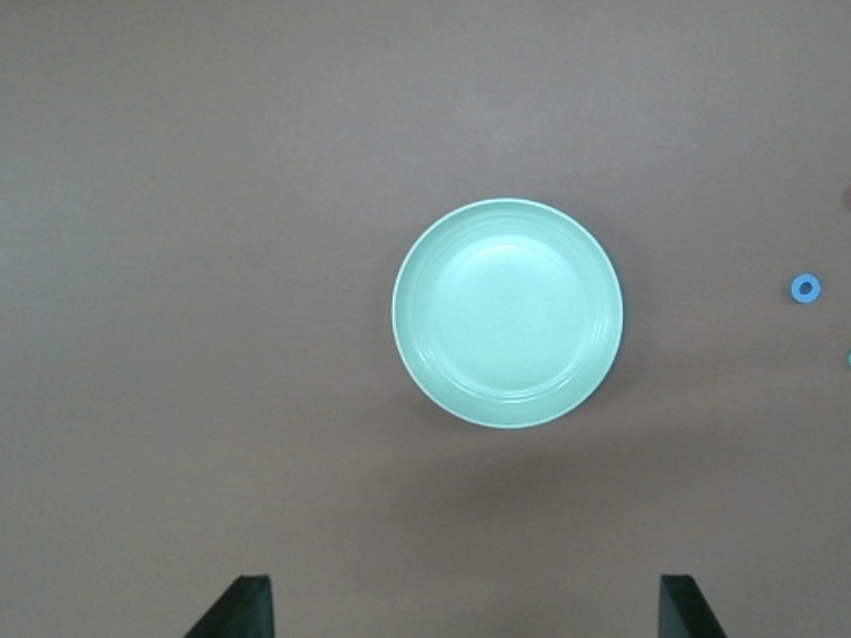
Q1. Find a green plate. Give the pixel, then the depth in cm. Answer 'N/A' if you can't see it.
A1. (508, 313), 58.0cm

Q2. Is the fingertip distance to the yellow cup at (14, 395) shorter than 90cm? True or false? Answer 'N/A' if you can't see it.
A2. N/A

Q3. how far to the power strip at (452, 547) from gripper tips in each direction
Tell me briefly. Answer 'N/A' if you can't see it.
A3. N/A

